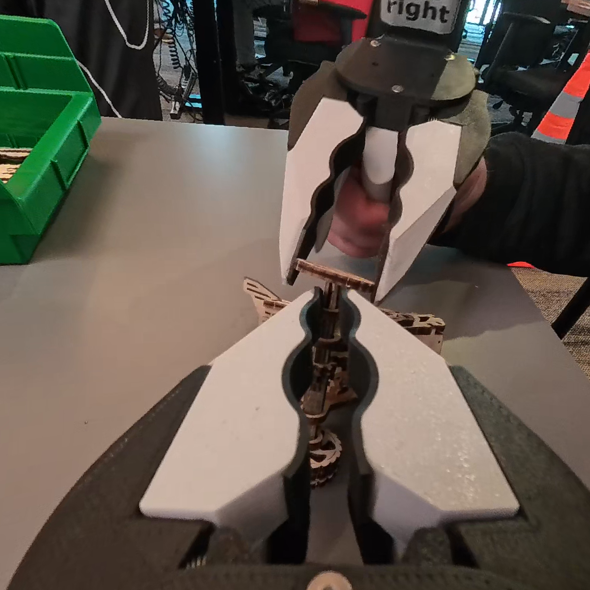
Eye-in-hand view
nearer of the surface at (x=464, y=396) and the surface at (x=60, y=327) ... The surface at (x=464, y=396).
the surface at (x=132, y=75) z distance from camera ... 113 centimeters.
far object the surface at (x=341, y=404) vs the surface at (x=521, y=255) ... The surface at (x=521, y=255).
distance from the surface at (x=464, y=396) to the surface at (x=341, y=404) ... 12 centimeters.
